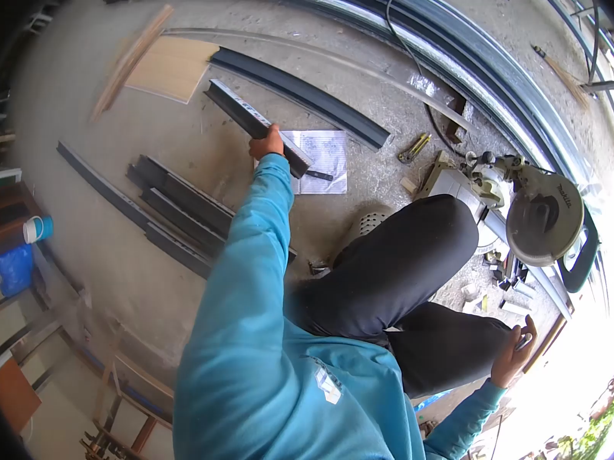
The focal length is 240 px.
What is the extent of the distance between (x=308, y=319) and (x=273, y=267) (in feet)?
0.535

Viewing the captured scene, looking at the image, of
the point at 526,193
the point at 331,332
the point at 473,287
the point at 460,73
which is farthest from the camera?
the point at 473,287

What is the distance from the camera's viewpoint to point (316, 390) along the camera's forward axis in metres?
0.207

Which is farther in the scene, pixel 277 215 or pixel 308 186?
pixel 308 186

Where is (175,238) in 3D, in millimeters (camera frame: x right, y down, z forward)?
(-452, 25, 722)

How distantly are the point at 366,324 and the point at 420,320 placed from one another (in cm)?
31.5

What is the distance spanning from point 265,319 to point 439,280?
271 millimetres

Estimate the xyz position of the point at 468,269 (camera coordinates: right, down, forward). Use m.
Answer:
(0.636, 0.153, 0.766)

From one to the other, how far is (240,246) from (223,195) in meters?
0.497

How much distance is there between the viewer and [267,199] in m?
0.398

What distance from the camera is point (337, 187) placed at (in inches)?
28.07

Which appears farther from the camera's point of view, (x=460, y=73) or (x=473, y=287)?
(x=473, y=287)

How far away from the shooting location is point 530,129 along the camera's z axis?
22.02 inches

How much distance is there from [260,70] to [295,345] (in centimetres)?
76.4

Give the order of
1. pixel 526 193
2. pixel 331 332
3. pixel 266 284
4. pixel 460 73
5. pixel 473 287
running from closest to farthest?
1. pixel 266 284
2. pixel 331 332
3. pixel 526 193
4. pixel 460 73
5. pixel 473 287

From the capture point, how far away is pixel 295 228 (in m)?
0.767

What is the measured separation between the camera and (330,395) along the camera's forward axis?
0.221 m

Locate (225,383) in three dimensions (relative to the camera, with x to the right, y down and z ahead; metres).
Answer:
(-0.065, 0.119, 0.148)

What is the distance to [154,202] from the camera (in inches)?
27.31

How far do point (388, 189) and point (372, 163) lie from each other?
9.9 centimetres

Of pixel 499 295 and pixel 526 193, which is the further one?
pixel 499 295

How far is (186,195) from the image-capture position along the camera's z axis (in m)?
0.685

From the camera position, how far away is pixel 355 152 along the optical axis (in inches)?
27.03
